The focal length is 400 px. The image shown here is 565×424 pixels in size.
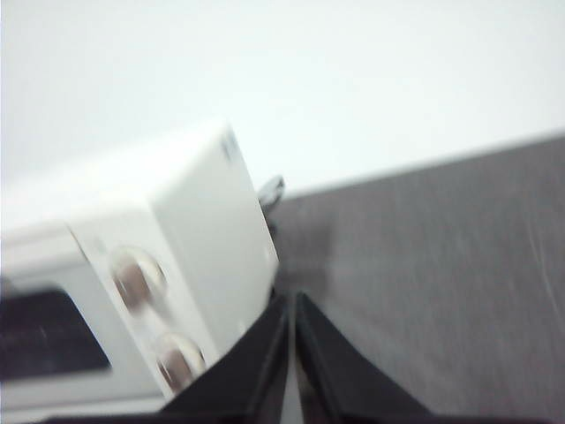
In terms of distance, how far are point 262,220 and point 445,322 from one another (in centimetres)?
21.9

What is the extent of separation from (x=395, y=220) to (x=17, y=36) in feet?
2.345

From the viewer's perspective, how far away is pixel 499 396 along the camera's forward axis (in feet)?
0.952

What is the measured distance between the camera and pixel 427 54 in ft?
2.051

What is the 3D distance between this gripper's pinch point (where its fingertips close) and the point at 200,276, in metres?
0.185

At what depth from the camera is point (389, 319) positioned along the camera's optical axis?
393mm

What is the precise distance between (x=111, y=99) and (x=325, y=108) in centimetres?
38.5

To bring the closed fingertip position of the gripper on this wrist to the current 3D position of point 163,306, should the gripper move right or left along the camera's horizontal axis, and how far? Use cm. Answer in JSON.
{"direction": "left", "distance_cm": 9.1}

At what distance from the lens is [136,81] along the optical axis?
0.703 m

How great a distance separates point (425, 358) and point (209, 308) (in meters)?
0.187

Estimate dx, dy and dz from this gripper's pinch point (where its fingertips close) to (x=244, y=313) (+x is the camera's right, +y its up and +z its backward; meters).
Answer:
(-0.042, -0.062, -0.235)

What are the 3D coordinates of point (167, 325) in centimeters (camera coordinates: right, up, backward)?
(-9.0, -8.5, -29.4)

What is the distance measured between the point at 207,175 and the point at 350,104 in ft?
1.328

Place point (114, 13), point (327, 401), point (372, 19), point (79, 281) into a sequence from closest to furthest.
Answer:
point (327, 401), point (79, 281), point (372, 19), point (114, 13)

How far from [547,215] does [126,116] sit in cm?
68.1

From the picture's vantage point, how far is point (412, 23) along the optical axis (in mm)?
610

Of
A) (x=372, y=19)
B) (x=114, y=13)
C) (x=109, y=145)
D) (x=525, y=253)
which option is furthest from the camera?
(x=109, y=145)

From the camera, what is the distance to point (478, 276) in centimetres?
41.2

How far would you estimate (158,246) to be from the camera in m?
0.266

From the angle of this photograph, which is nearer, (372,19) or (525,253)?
(525,253)

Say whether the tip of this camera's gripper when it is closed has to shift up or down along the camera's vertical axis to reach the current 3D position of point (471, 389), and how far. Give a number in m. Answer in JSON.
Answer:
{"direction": "down", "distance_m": 0.105}

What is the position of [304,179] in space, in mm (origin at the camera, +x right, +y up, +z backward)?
(27, 58, -743)

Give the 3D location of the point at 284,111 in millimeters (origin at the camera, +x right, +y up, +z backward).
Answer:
(-8, 172, -692)

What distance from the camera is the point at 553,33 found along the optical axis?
589 millimetres

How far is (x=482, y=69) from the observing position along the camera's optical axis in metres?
0.624

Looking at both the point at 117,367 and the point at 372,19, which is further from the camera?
the point at 372,19

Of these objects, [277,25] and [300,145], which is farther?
[300,145]
